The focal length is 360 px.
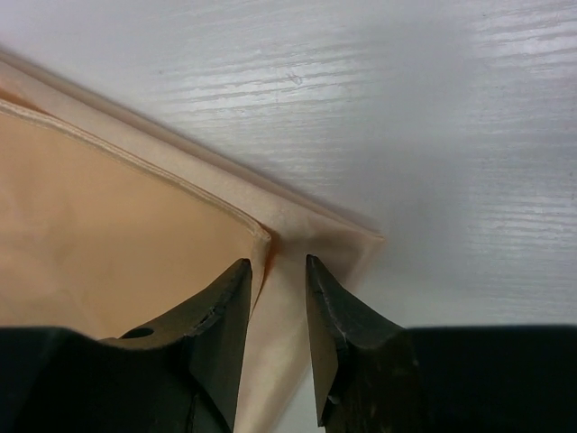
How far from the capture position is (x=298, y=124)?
0.468ft

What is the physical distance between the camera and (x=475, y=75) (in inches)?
4.64

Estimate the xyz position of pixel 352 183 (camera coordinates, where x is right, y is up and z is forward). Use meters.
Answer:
(0.025, 0.014, 0.144)

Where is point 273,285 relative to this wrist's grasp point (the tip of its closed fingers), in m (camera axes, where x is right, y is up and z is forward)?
(-0.003, -0.013, 0.022)

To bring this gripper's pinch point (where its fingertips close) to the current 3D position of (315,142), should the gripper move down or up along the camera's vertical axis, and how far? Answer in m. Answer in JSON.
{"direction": "up", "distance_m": 0.050}

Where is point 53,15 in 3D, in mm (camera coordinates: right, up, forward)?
(-108, 93, 160)

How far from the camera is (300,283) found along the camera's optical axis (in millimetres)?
166

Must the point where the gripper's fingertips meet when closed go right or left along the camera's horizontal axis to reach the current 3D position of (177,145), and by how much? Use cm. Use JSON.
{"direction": "left", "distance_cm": 4.7}

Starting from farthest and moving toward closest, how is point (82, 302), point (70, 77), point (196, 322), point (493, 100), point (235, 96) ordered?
point (82, 302)
point (70, 77)
point (235, 96)
point (493, 100)
point (196, 322)

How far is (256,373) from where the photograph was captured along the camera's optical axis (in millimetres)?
195

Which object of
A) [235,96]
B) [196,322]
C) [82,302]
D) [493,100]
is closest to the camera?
[196,322]

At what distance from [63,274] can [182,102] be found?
14.6 centimetres

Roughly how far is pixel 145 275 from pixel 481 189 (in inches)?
6.72

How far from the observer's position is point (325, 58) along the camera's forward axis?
0.131m

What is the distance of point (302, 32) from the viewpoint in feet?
0.427

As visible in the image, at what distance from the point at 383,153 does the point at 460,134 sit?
0.027m

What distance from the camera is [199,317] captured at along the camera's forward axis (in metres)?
0.084

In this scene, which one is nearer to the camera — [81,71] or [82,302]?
[81,71]

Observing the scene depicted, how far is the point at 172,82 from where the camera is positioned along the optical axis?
153 millimetres

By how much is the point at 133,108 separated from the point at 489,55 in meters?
0.146

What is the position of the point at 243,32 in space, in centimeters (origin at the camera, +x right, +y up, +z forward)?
(-1.8, 7.2, 13.7)

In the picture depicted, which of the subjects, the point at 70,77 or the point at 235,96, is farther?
the point at 70,77

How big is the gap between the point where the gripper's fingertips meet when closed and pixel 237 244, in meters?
0.030

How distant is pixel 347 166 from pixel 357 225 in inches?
0.99

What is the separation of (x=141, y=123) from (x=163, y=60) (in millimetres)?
31

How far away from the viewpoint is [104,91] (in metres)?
0.166
